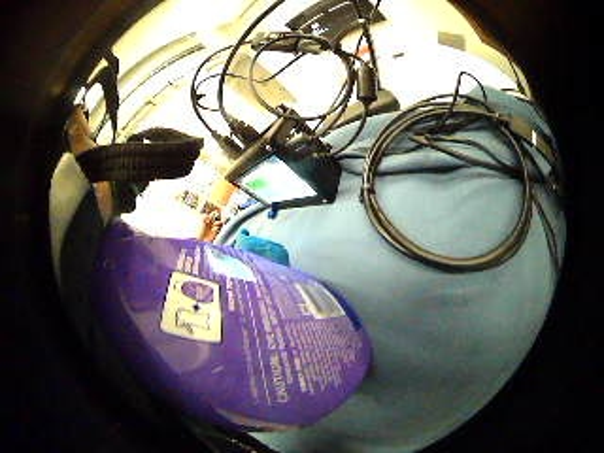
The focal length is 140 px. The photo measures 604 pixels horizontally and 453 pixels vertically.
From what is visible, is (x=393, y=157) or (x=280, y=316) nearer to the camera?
(x=280, y=316)

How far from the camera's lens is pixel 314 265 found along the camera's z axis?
5.49 inches

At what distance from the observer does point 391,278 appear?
86mm

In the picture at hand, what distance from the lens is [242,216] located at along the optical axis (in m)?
0.311

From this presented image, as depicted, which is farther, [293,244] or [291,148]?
[293,244]

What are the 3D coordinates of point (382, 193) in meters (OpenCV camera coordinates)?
(0.071, -0.023, 0.123)

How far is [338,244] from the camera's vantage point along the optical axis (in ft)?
0.435

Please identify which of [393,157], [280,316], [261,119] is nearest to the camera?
[280,316]

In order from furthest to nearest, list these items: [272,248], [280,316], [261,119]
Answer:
[261,119]
[272,248]
[280,316]

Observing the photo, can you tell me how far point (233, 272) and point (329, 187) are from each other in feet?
0.454

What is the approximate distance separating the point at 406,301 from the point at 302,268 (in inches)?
4.05

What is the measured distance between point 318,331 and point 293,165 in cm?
13.5

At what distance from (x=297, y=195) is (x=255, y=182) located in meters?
0.060

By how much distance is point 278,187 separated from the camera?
18.1 cm

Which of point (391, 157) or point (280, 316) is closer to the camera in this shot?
point (280, 316)

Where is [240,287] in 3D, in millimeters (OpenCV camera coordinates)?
(-28, 30, 54)

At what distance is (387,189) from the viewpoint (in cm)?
12.0

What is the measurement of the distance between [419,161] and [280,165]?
13.1 cm

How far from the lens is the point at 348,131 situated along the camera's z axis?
18.4 centimetres

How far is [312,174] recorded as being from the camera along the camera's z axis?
0.503 feet

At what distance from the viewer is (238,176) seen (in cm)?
17.6

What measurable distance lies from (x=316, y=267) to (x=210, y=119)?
1.610 metres

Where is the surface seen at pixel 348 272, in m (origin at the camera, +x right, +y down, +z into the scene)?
(0.035, 0.045, 0.111)
